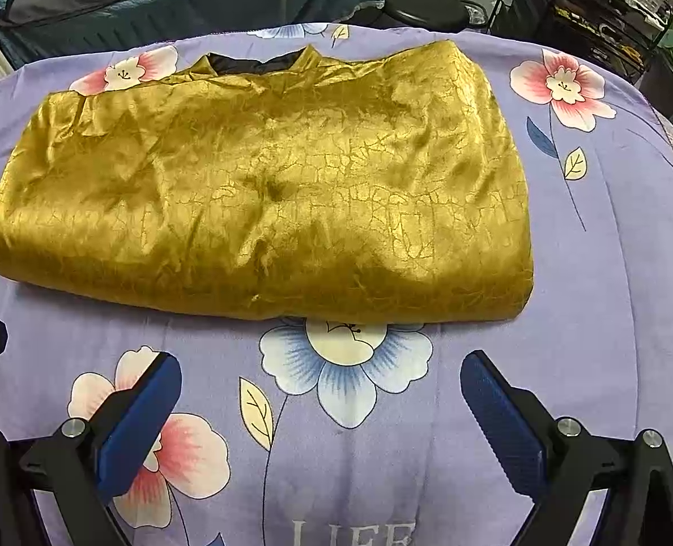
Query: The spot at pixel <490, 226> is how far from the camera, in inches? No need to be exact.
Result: 10
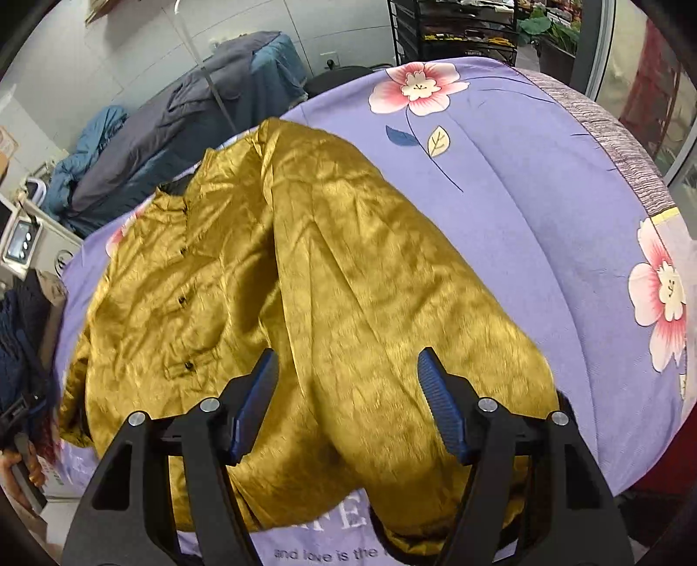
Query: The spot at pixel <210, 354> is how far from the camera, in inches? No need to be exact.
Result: 10
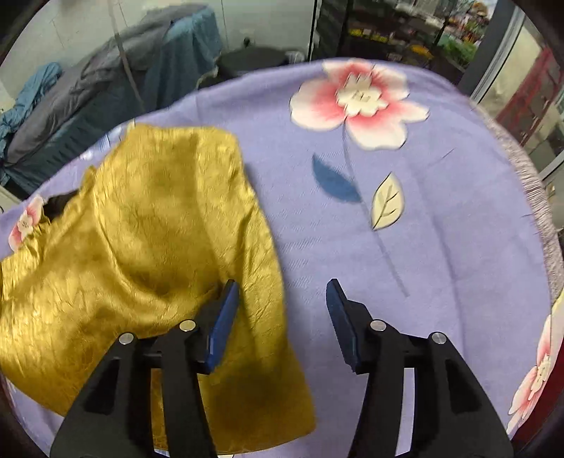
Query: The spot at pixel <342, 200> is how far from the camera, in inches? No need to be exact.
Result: 7
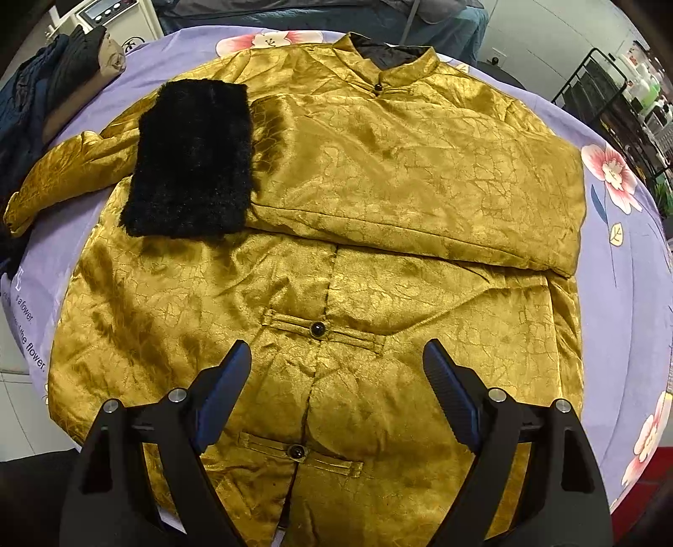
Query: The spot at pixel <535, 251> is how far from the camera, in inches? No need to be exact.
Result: 6
